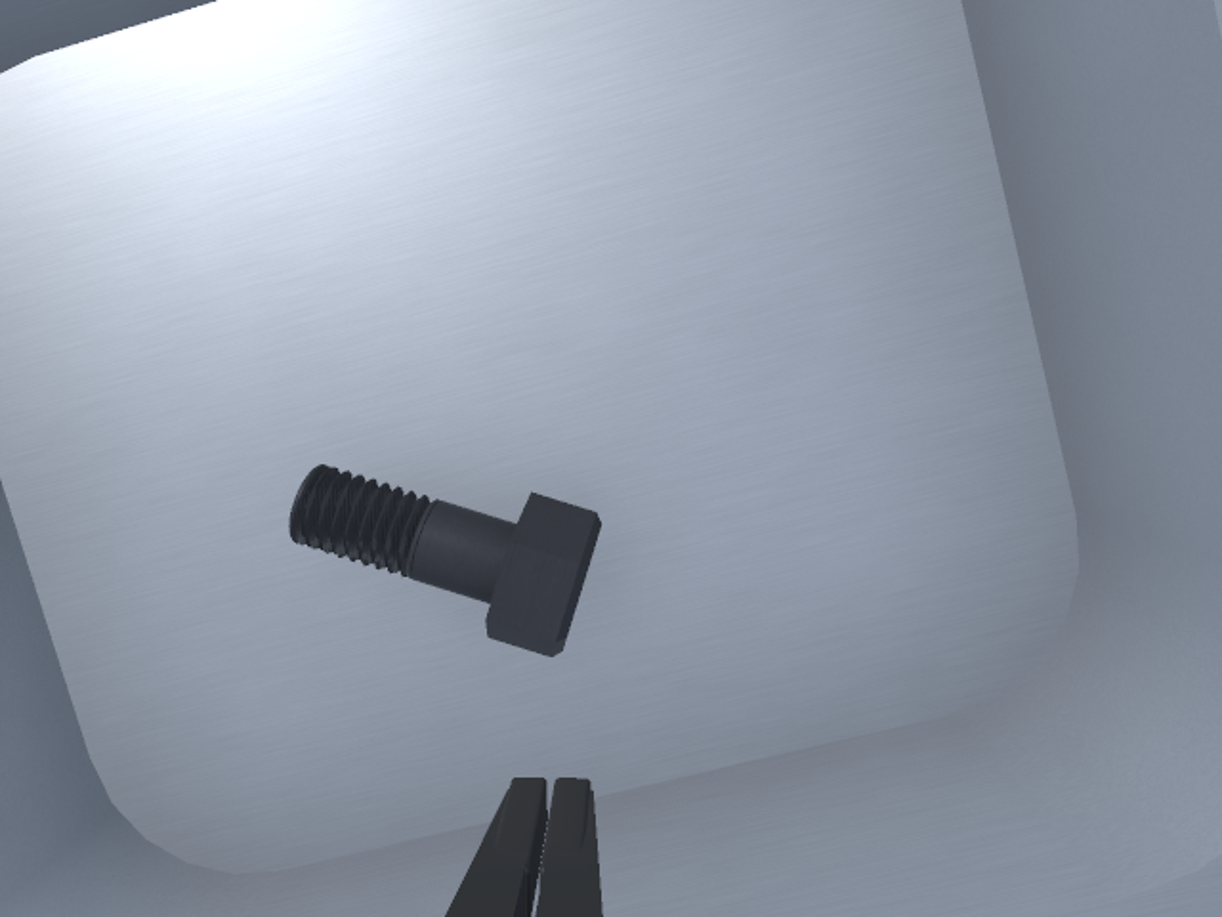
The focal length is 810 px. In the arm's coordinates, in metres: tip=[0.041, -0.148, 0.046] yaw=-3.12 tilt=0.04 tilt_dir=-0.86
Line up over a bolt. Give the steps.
Bolt: pixel (459, 549)
Spot straight below the gripper: (579, 677)
Gap right in the image ≈ -0.019 m
Gap up in the image ≈ 0.030 m
Image right, in the arm's axes = (cos(yaw), sin(yaw)) = (cos(-3.12), sin(-3.12)) = (-1.000, -0.022)
Image up, in the arm's axes = (-sin(yaw), cos(yaw)) = (0.022, -1.000)
Move = gap right × image right + gap up × image up = -0.019 × (-1.000, -0.022) + 0.030 × (0.022, -1.000) = (0.020, -0.030) m
Target = tip + move = (0.041, -0.148) + (0.020, -0.030) = (0.061, -0.178) m
Distance to move = √(0.020² + (-0.030)²) = 0.036 m
Already lined up (within 0.02 m)? 0.036 ≥ 0.02, so no
